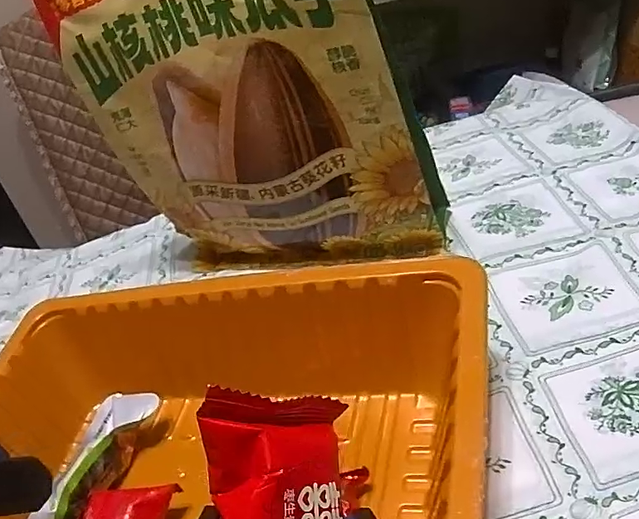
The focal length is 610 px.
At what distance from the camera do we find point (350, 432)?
0.30 metres

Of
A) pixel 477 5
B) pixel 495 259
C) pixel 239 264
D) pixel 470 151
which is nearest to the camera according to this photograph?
pixel 495 259

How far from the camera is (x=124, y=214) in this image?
3.758 ft

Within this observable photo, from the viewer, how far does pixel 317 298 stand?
0.30 m

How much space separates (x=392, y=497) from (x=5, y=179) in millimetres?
1341

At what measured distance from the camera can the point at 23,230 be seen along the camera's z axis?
2512mm

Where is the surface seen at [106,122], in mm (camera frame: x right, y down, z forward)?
(-136, -94, 384)

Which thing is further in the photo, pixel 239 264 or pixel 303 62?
pixel 239 264

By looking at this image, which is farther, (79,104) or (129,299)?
(79,104)

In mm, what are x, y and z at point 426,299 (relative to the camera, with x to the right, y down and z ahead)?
(50, 18, 290)

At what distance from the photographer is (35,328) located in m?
0.35

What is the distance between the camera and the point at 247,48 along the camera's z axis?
327mm

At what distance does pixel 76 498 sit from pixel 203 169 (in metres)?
0.22

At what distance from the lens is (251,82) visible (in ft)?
1.12

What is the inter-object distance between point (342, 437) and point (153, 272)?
241mm

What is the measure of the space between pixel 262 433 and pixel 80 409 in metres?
0.27

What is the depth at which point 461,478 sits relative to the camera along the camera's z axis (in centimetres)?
19.5

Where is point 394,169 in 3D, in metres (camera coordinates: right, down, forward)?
(0.044, -0.054, 0.365)

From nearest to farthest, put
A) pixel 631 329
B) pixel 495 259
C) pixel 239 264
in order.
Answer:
pixel 631 329 → pixel 495 259 → pixel 239 264

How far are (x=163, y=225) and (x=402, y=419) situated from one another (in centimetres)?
32.1

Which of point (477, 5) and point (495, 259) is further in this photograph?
point (477, 5)

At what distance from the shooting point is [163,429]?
33.8cm

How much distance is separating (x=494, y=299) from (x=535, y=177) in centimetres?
14.4
